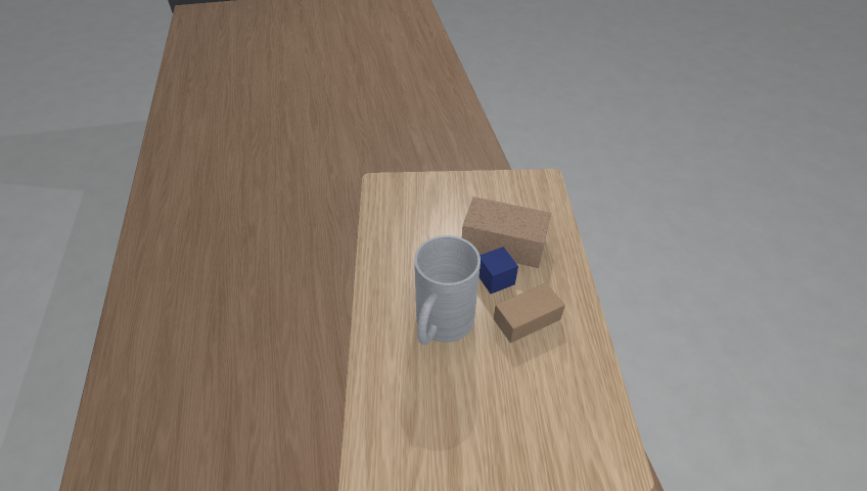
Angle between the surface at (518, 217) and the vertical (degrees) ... 90°
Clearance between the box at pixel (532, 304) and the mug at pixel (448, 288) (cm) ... 2.3 cm
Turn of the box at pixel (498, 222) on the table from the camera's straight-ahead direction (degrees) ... 73°
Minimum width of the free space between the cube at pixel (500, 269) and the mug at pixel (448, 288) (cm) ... 3.2 cm
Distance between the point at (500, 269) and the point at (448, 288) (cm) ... 12.6 cm
